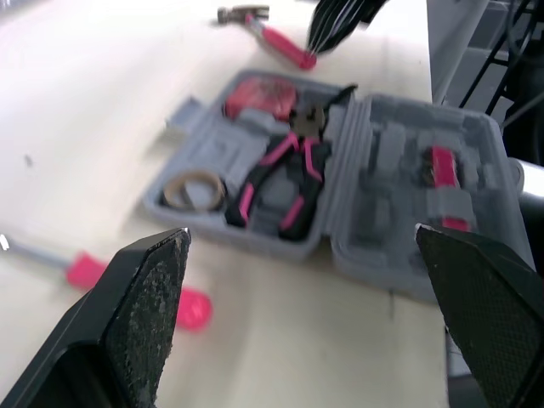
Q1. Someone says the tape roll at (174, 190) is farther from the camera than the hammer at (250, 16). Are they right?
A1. No

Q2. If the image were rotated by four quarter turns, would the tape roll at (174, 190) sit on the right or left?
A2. Left

